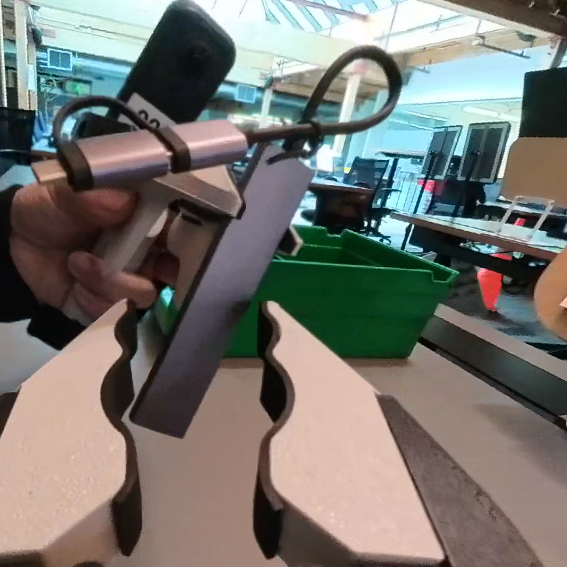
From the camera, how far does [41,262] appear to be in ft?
0.71

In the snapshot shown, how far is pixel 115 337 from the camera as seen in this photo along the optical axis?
0.337 feet

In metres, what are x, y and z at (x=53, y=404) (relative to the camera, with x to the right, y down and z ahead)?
(-0.047, 0.025, 0.078)

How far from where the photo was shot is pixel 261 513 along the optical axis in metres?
0.07

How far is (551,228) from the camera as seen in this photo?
8.439 feet

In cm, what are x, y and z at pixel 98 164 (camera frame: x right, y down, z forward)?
(-4.5, -2.9, 10.0)

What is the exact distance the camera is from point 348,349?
0.46m

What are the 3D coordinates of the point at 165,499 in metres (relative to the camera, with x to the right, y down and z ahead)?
(-0.068, 0.122, 0.219)

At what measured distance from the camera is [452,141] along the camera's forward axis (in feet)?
10.01

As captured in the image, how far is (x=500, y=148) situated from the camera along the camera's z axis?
2778 millimetres

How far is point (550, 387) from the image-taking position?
511 millimetres

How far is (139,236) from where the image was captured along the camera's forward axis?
16.9 centimetres
